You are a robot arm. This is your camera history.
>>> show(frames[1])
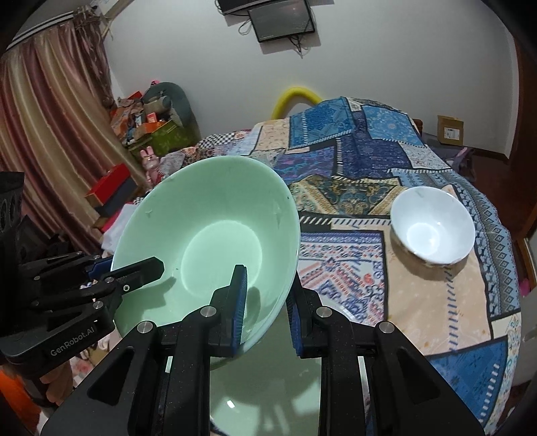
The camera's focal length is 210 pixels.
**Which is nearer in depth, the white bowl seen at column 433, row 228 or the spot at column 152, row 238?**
The spot at column 152, row 238

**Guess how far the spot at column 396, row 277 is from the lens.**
Approximately 22.8 cm

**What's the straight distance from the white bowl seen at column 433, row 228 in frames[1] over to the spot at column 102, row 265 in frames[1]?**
Approximately 42.4 cm

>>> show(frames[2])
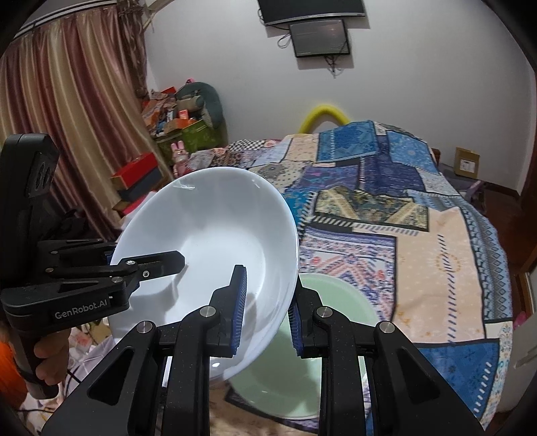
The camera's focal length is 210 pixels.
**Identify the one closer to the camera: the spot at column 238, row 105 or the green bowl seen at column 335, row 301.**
The green bowl seen at column 335, row 301

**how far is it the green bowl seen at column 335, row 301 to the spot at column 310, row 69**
Approximately 157.7 cm

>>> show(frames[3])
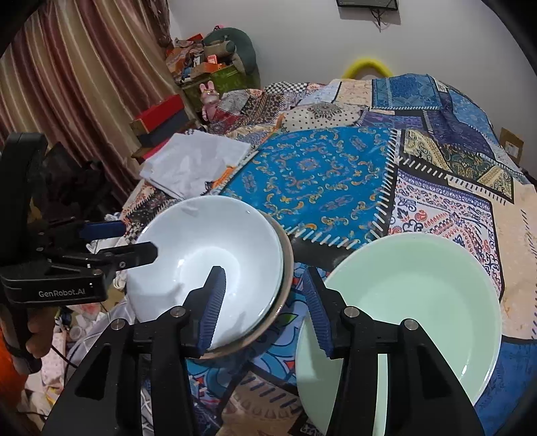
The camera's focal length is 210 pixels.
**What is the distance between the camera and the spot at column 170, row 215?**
Approximately 20.3 cm

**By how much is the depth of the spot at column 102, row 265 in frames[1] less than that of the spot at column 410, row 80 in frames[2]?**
78.8 cm

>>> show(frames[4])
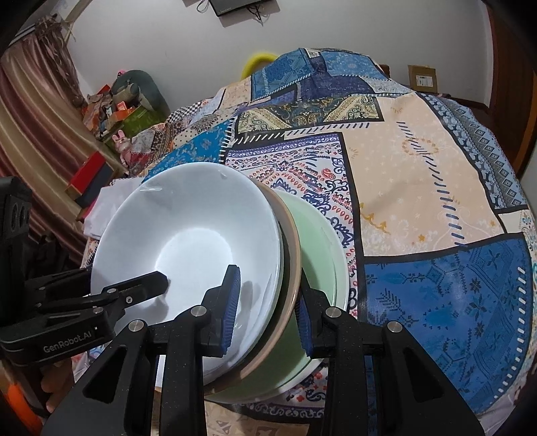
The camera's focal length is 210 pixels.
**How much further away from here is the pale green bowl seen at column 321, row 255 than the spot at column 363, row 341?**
Approximately 8.2 cm

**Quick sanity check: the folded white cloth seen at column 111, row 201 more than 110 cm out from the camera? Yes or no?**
No

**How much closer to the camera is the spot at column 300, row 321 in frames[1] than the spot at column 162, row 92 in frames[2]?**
159.6 cm

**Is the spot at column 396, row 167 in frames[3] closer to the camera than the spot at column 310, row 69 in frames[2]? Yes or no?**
Yes

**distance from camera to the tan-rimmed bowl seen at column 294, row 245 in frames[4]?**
Approximately 10.4 cm

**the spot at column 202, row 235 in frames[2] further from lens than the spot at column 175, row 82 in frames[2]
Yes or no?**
No

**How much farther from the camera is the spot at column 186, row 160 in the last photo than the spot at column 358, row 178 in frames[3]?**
12.1 cm

